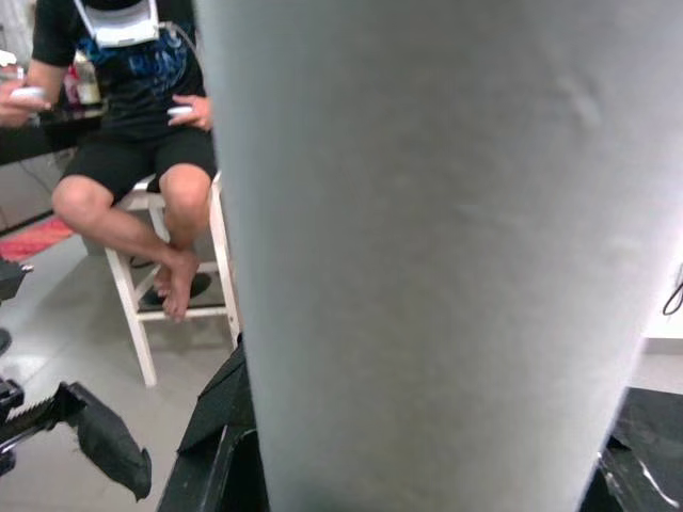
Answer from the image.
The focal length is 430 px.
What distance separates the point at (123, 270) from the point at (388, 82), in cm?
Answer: I'd say 132.0 centimetres.
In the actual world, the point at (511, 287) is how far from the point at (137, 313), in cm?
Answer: 138.5 centimetres
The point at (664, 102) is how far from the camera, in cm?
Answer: Somewhere near 3.9 centimetres.
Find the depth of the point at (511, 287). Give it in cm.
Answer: Looks like 4.5 centimetres.
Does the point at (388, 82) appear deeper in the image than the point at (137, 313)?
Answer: no
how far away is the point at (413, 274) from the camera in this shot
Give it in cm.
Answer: Somewhere near 4.6 centimetres.
